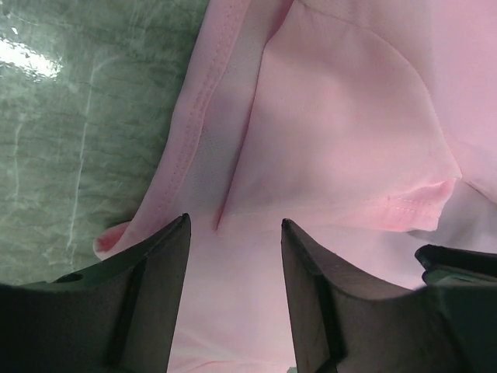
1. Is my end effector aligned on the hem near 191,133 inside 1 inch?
no
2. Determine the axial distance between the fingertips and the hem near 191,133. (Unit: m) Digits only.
0.025
